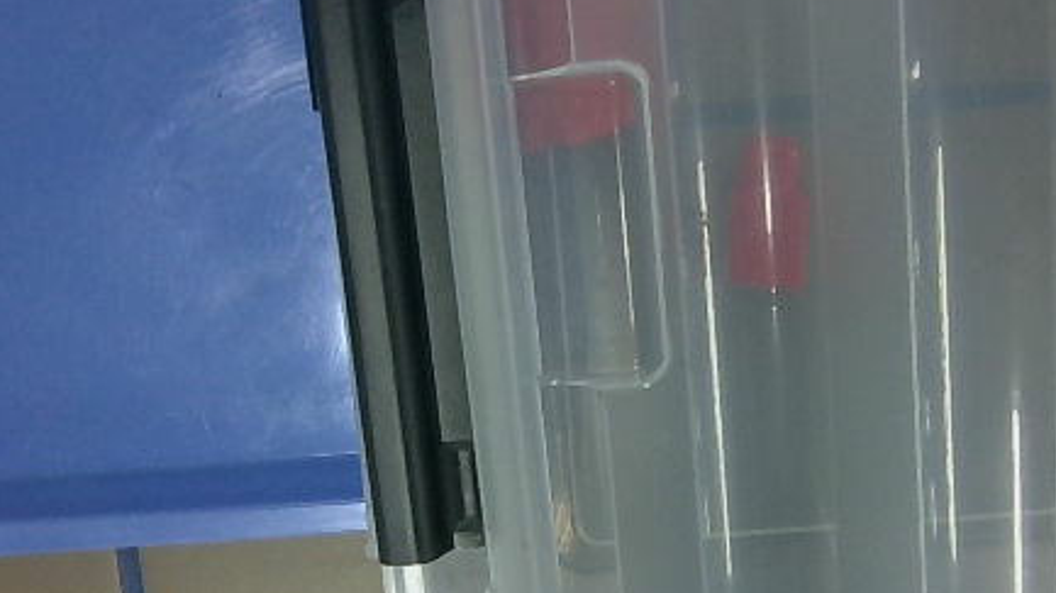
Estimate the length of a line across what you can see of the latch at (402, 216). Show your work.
Physical span ≈ 2.8 cm
Edges: (334, 225), (445, 211)
Apparent span = √((445 - 334)² + (225 - 211)²) = 112 px
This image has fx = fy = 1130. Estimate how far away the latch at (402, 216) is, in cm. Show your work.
Distance from the camera = focal length × physical span / apparent span = 1130 × 2.8 / 112 = 28.2 cm
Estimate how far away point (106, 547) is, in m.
0.463
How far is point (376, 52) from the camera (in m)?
0.280
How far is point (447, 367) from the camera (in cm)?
29.8
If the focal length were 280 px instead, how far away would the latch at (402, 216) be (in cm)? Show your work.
Distance from the camera = focal length × physical span / apparent span = 280 × 2.8 / 112 = 7.0 cm
